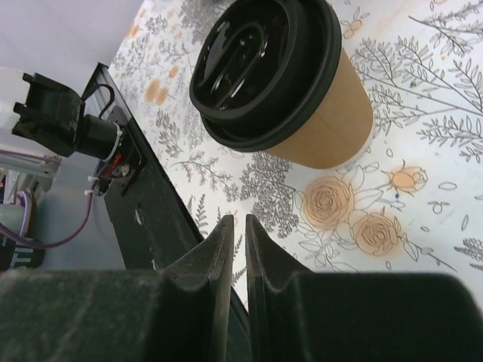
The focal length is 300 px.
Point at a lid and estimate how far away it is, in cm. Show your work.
Location: (260, 59)
Edges: (195, 106), (334, 15)
Size in the image = sqrt((334 - 195)**2 + (106 - 15)**2) = 166 px
True size ~ 7.7 cm
Depth = focal length * true size / size in the image = 300 * 7.7 / 166 = 13.9 cm
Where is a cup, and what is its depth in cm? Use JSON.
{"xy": [277, 90], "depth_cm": 12.5}
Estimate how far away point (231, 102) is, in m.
0.145
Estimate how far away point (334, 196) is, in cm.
21.3
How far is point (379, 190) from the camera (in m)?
0.192
